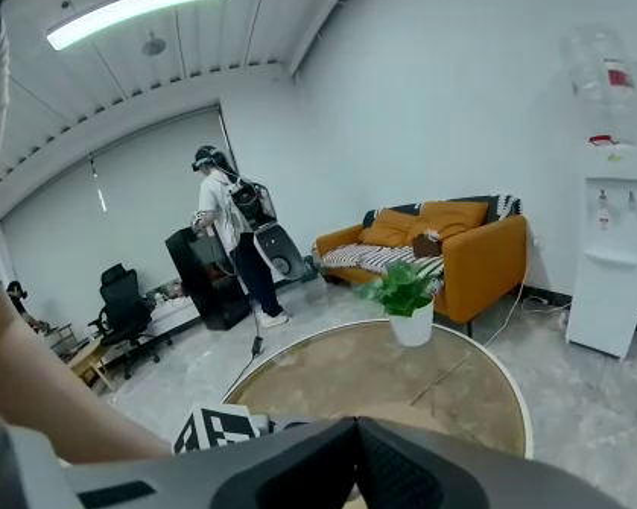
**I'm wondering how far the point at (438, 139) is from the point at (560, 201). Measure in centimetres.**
92.7

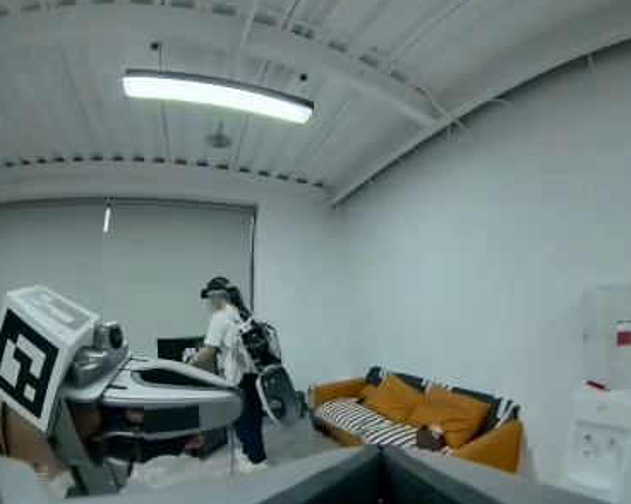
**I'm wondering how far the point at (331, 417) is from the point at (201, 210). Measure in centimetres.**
291.2

